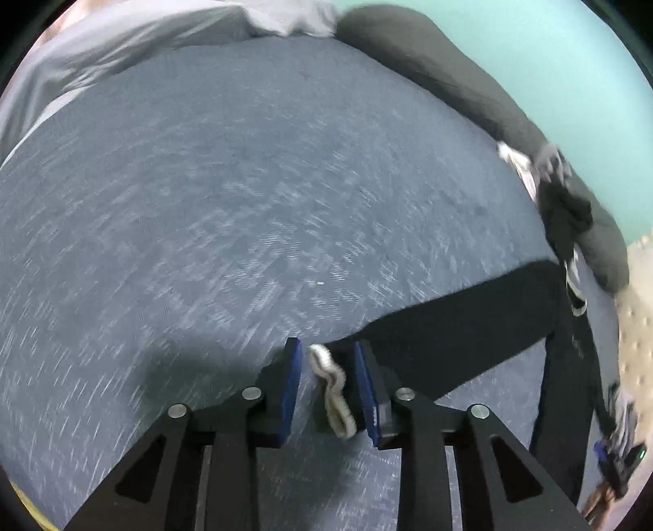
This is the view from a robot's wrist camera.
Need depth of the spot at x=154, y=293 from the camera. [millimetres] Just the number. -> 127
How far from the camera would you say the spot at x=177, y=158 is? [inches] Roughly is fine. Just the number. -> 7
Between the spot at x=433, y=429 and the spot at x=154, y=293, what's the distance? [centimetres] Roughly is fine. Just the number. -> 16
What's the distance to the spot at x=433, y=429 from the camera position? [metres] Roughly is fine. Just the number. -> 0.06
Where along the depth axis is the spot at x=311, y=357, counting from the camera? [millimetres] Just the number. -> 147
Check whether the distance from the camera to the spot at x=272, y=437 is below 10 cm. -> yes
